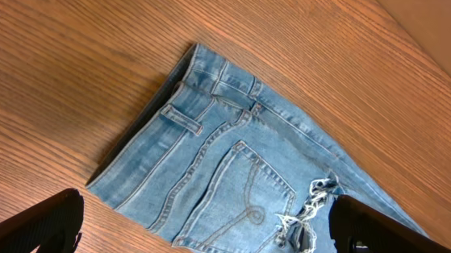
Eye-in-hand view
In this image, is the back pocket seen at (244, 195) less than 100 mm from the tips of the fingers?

no

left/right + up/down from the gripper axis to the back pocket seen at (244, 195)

45 mm right, 168 mm down

